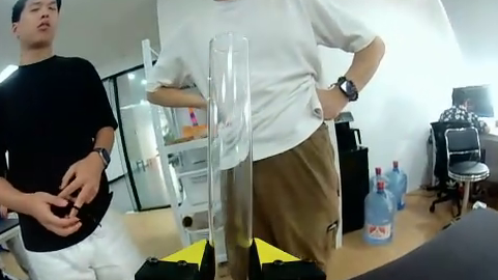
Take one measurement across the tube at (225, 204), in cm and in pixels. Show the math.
Physical size ~ 1.9 cm
Opposite edges: (209, 204), (252, 204)
Size in pixels = 252 - 209 = 43 px
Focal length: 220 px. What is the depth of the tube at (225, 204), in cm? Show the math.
Depth = focal length * physical size / size in pixels = 220 * 1.9 / 43 = 9.7 cm
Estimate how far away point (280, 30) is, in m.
0.50
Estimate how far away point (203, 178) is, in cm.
135.1
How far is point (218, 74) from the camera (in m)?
0.10
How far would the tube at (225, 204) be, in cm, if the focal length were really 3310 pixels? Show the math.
Depth = focal length * physical size / size in pixels = 3310 * 1.9 / 43 = 146.3 cm
